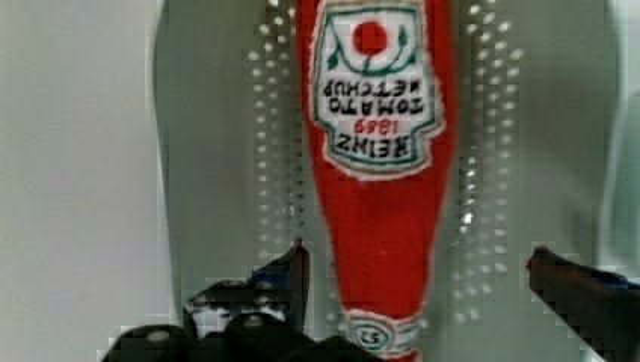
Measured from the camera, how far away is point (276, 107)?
209 mm

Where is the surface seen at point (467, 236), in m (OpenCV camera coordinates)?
(0.063, 0.027, 0.208)

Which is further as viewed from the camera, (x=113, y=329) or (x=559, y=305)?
(x=113, y=329)

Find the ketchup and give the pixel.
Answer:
(378,174)

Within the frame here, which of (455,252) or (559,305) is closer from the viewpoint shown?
(559,305)

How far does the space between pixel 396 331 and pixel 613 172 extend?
0.375ft

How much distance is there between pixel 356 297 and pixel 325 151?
2.29 inches

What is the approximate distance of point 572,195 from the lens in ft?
0.658

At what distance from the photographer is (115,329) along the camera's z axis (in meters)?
0.215

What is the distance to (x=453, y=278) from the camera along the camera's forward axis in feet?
0.694

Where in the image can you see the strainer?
(227,151)

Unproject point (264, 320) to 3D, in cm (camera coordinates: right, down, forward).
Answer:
(-1.4, 3.2, 10.2)

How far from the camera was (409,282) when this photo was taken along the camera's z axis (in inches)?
6.98

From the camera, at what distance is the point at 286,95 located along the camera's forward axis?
0.207 m

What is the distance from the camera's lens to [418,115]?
6.40 inches

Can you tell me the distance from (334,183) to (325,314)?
0.255ft

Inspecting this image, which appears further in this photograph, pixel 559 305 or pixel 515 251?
pixel 515 251

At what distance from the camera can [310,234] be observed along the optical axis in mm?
215

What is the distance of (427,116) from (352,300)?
76 millimetres
